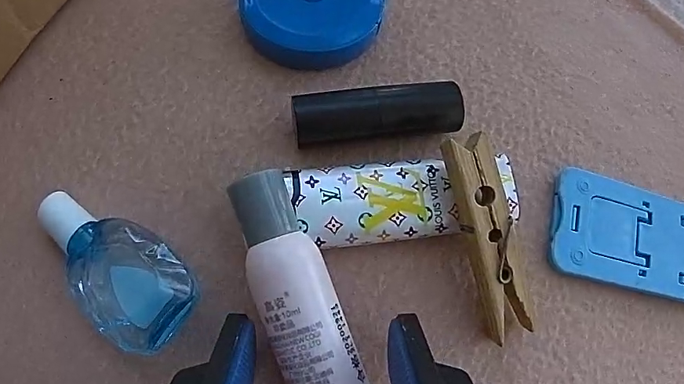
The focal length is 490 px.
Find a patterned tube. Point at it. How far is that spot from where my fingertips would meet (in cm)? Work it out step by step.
Where the fingertips would meet: at (324, 337), depth ≈ 12.9 cm
Patterned tube: at (381, 207), depth ≈ 13.5 cm
Ahead = object depth - fingertip depth = 13.5 - 12.9 = 0.6 cm
Right of the fingertips ≈ 1.6 cm
Down from the fingertips ≈ -3.5 cm
Total distance = √(ahead² + right² + down²) = √(0.6² + 1.6² + (-3.5)²) = 3.9 cm
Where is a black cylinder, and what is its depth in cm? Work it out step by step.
Position in the image: (376, 113)
Opposite edges: (376, 86), (381, 138)
Span in the image = √((381 - 376)² + (138 - 86)²) = 52 px
True span ≈ 1.5 cm
Distance from the camera = focal length × true span / span in the image = 490 × 1.5 / 52 = 14.1 cm
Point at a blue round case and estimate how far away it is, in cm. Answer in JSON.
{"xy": [309, 3], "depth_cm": 15.0}
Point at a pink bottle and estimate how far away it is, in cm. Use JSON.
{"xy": [309, 331], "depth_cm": 11.2}
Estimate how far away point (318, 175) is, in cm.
13.7
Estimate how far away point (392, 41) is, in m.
0.16
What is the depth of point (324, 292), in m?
0.12
